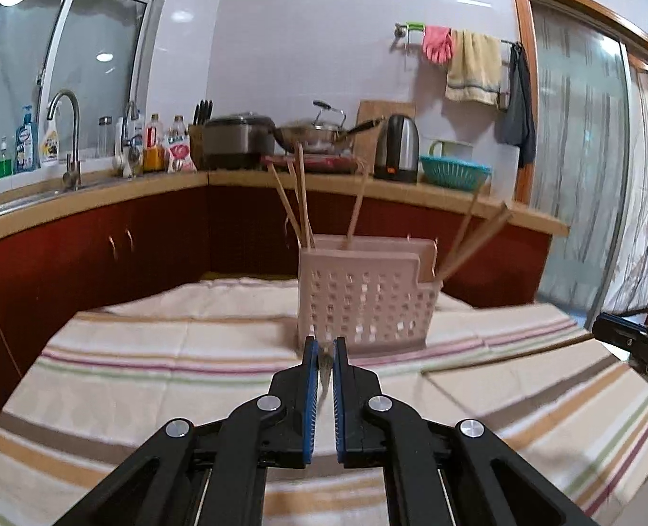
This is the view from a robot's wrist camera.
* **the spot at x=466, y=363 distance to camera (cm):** 36
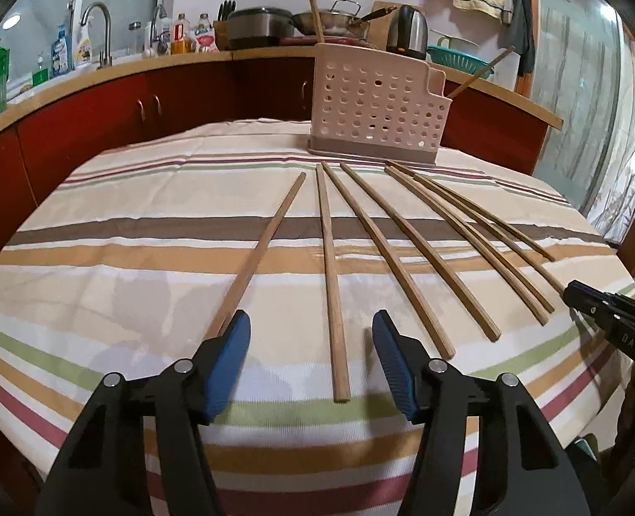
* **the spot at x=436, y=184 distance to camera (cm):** 27
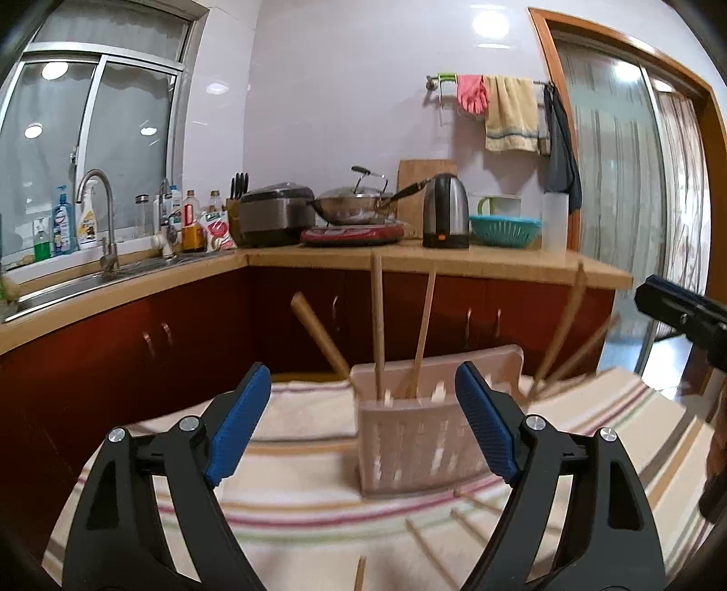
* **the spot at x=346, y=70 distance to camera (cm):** 110
